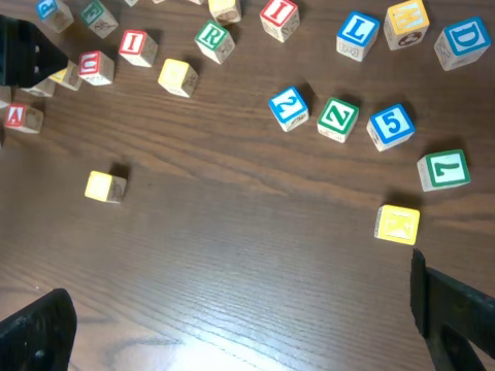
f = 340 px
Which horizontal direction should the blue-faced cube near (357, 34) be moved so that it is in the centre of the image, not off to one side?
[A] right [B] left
B
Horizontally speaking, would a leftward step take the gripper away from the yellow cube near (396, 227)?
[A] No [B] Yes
B
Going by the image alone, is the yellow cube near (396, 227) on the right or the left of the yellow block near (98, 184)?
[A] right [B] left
A
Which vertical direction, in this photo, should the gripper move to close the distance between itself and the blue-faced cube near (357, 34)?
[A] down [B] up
B
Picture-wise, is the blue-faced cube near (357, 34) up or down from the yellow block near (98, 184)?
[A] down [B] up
B
